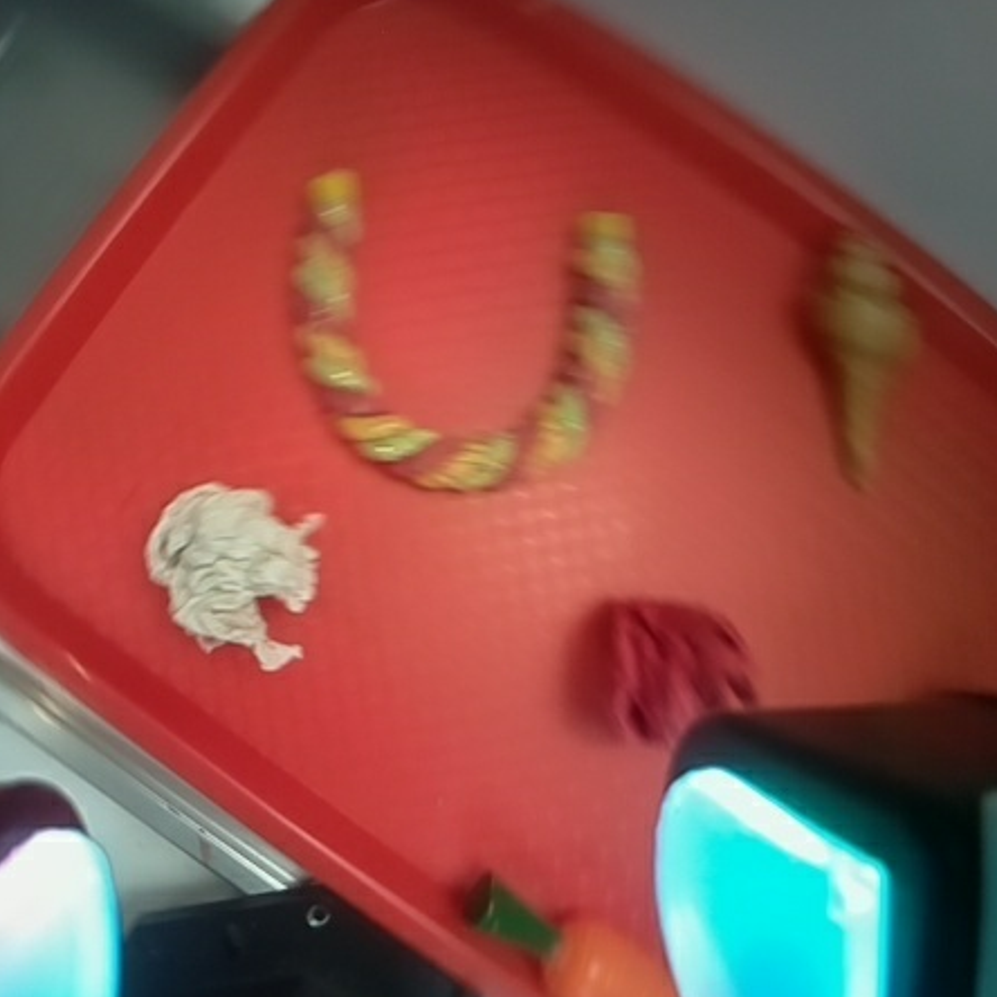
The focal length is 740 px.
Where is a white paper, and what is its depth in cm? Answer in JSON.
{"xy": [232, 571], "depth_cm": 21.1}
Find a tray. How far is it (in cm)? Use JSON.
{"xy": [968, 432], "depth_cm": 26.1}
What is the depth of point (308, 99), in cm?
25.7
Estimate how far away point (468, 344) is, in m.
0.256
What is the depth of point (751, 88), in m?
0.252
